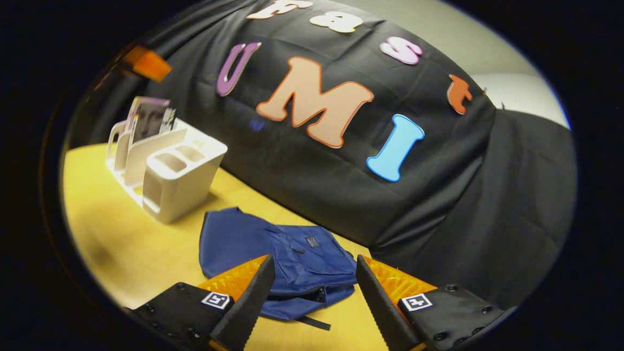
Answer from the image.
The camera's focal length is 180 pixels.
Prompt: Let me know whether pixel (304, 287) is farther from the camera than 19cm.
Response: Yes.

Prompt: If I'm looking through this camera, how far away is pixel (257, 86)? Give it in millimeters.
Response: ~582mm.

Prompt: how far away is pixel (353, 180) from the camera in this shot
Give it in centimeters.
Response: ~66cm.

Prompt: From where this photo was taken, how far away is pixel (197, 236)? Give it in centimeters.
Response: ~30cm.

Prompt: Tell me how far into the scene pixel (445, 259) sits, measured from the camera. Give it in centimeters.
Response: ~49cm.

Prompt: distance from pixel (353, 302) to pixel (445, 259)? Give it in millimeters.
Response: ~493mm.

